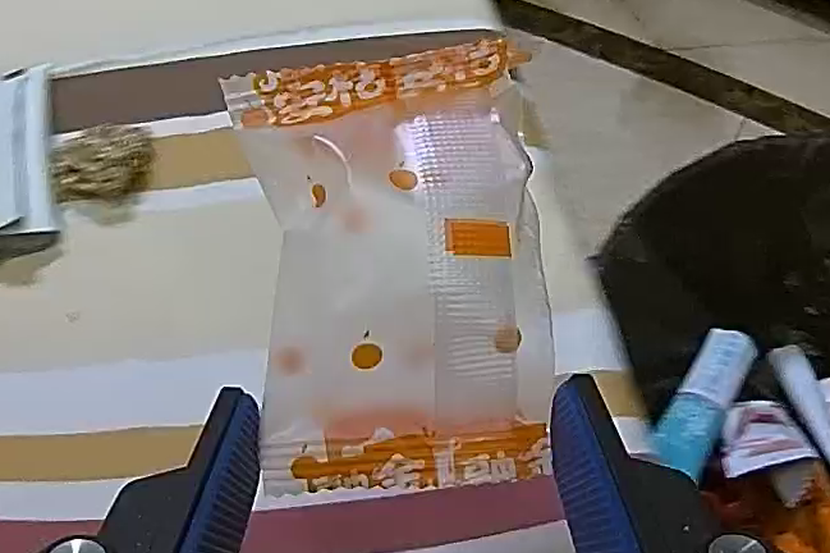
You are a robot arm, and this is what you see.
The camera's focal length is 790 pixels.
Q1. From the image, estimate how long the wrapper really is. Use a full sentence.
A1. The longest side of the wrapper is approximately 0.069 m.

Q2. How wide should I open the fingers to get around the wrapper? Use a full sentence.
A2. The wrapper is approximately 0.040 m in width.

